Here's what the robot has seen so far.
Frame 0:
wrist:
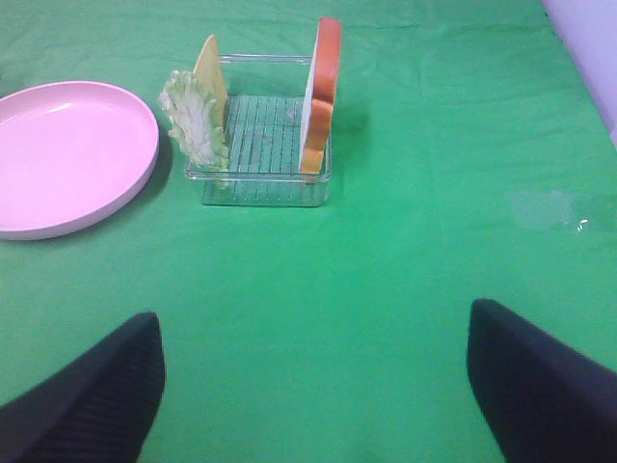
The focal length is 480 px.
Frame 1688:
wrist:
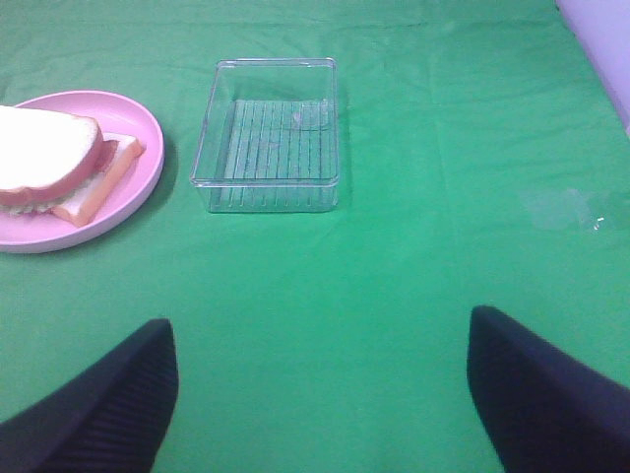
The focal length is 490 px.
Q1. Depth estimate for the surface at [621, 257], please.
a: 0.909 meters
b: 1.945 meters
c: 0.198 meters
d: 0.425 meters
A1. d

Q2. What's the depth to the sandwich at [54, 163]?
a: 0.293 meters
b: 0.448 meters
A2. b

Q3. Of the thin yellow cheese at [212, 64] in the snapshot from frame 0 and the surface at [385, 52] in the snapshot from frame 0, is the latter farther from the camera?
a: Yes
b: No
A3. a

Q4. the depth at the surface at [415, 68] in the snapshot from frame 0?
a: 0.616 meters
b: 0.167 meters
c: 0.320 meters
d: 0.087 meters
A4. a

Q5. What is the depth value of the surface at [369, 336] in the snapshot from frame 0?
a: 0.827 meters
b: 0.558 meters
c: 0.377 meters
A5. c

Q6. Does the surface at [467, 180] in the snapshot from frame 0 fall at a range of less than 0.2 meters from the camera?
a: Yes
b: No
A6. b

